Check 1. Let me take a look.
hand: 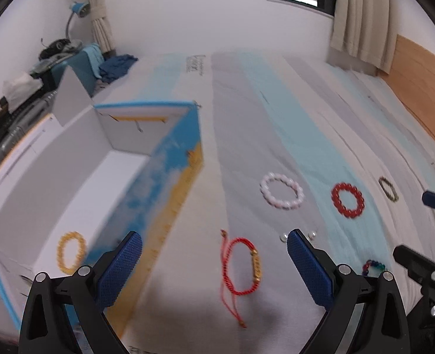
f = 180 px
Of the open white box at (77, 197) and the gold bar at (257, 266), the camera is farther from the open white box.
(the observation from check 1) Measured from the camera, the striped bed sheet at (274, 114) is four hundred sixty-nine millimetres away.
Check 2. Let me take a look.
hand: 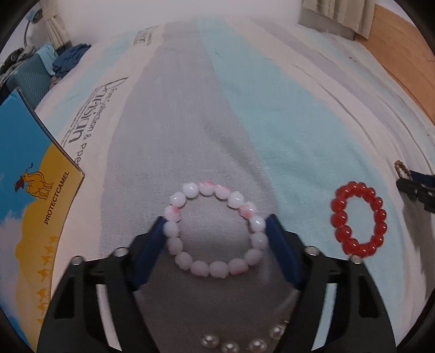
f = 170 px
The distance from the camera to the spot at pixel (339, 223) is one hundred eight millimetres.
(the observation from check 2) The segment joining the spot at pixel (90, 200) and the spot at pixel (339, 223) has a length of two hundred nineteen millimetres.
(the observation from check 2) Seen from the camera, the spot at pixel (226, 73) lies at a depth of two hundred forty-three millimetres.
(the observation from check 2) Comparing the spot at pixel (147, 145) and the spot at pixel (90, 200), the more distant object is the spot at pixel (147, 145).
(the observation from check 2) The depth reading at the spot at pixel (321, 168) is one hundred thirty-six millimetres.
